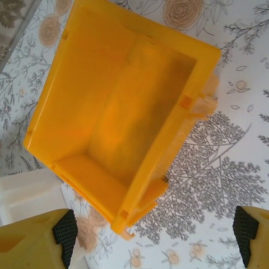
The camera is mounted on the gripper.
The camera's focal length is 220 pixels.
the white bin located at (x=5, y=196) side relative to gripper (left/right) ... Left
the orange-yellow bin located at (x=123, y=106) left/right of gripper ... Left
